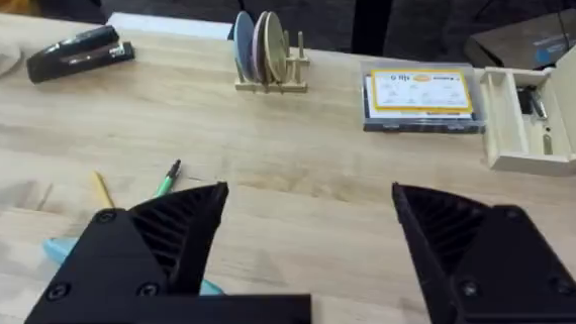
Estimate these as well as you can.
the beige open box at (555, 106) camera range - 57.1 cm.
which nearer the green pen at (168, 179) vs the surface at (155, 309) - The surface at (155, 309).
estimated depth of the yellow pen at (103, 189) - 57.3 cm.
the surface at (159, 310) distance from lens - 10.4 cm.
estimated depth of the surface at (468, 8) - 209.5 cm.
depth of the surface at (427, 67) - 63.0 cm.
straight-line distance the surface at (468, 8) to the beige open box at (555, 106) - 183.6 cm.
